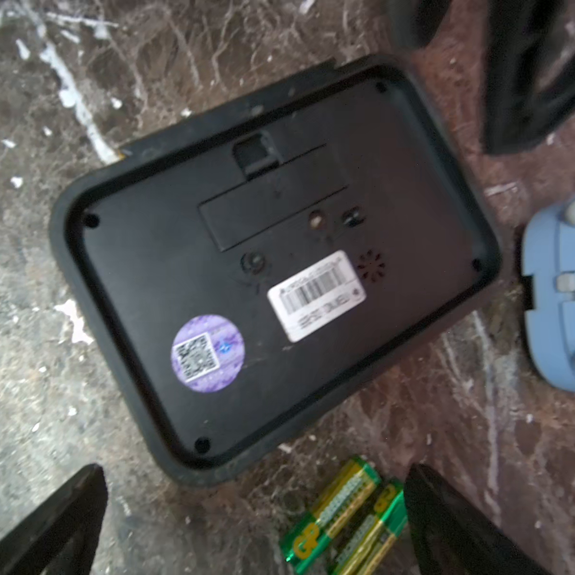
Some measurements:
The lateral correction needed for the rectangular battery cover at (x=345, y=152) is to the right.
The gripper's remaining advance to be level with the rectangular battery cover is seven centimetres.
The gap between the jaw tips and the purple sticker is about four centimetres.
